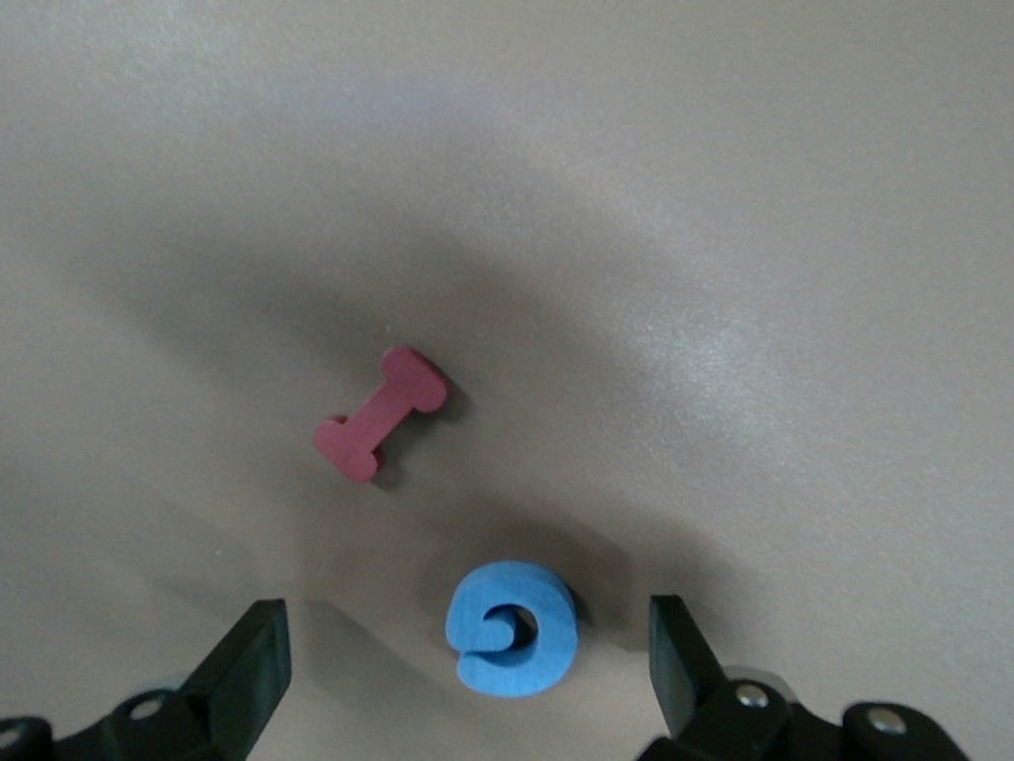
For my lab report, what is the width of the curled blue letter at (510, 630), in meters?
Probably around 0.031 meters.

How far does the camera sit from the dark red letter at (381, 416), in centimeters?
Depth: 14.1 centimeters.

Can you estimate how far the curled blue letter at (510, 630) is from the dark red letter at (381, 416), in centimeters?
My estimate is 6.0 centimeters.

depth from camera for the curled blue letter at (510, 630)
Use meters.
Roughly 0.146 meters from the viewpoint.

